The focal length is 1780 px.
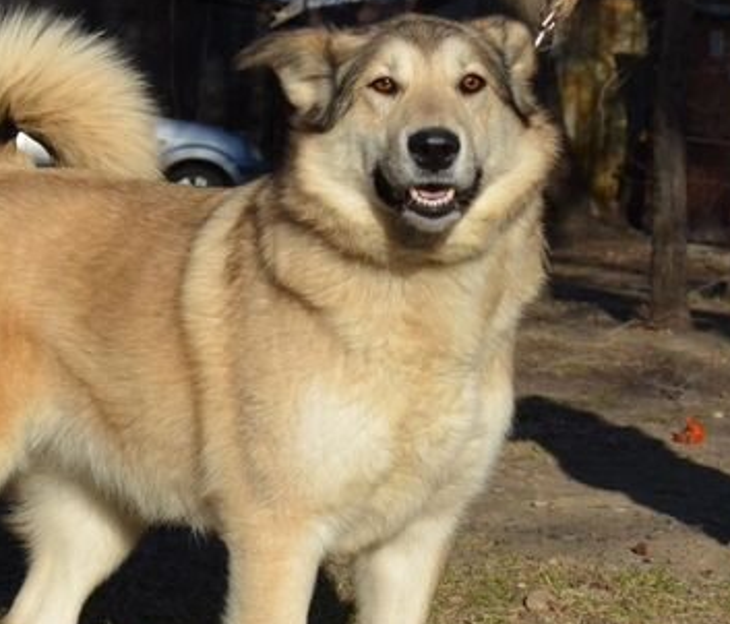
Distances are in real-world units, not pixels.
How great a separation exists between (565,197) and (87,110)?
13832mm

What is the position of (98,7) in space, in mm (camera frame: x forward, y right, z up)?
(25881, -3890, 4447)

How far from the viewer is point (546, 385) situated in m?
9.44

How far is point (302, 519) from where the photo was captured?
11.4ft

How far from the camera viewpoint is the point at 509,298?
3.83m

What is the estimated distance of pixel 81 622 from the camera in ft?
16.5

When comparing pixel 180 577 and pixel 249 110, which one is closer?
pixel 180 577

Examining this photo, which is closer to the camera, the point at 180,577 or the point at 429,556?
the point at 429,556

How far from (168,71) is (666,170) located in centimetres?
1617

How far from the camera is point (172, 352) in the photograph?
3.87m

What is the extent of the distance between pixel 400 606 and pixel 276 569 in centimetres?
39

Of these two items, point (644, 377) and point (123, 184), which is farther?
point (644, 377)

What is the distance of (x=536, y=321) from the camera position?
11993 mm

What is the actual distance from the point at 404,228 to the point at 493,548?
235 centimetres

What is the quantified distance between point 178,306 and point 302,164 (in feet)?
1.37

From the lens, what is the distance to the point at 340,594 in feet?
17.3

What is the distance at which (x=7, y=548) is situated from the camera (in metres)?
5.84

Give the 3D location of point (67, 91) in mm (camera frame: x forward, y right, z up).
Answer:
(4566, -767, 567)

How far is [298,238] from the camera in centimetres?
373

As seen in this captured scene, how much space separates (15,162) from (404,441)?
1.59 m

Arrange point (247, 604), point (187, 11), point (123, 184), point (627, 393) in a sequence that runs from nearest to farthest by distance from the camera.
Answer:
point (247, 604) < point (123, 184) < point (627, 393) < point (187, 11)

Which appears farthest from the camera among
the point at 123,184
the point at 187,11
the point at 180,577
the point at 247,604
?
the point at 187,11

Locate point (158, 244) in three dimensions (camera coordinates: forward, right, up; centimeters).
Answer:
(406, -47, 15)
